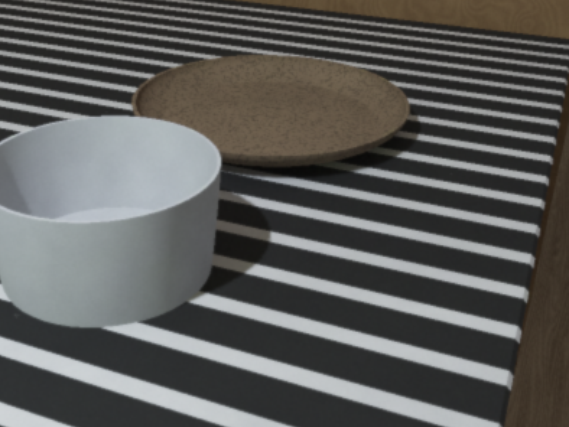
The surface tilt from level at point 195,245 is 85 degrees.
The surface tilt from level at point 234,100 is 0 degrees.
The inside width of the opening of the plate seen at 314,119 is 17.8 cm.
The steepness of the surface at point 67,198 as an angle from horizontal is 84 degrees.
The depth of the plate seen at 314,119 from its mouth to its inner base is 1.5 cm.
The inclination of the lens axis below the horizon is 29 degrees.
